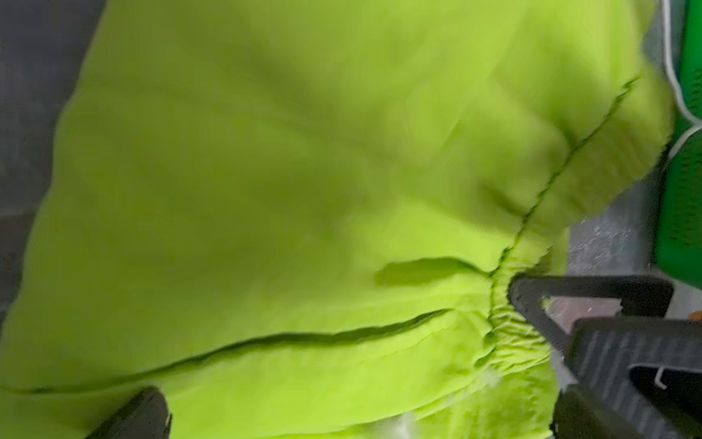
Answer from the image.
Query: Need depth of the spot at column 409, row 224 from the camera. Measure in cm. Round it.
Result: 15 centimetres.
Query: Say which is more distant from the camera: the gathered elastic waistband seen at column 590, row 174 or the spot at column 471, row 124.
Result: The gathered elastic waistband seen at column 590, row 174.
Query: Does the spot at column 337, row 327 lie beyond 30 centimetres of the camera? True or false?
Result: False.
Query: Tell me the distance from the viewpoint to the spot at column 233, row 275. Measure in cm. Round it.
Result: 11 centimetres.
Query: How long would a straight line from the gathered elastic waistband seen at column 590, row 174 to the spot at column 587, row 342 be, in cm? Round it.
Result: 11 centimetres.
